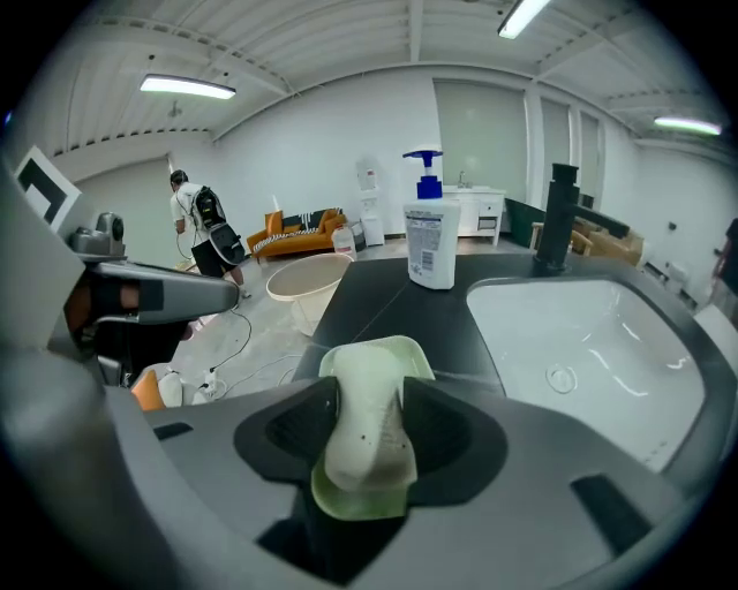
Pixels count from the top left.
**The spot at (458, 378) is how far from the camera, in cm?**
approximately 12.0 cm

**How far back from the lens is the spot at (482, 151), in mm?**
approximately 1823 mm

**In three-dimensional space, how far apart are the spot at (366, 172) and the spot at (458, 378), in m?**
approximately 2.647 m

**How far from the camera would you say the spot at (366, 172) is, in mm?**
approximately 2125 mm

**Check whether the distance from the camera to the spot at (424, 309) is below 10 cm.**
no

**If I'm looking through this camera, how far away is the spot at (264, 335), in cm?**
approximately 129.2 cm

